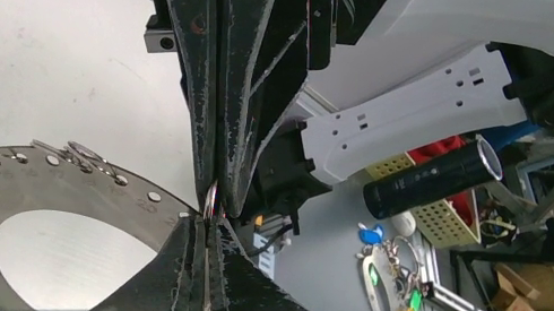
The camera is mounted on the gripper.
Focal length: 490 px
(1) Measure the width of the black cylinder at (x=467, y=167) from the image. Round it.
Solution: 0.06m
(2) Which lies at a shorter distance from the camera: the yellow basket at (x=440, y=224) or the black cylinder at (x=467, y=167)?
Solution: The black cylinder
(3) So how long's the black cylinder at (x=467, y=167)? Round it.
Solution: 0.21m
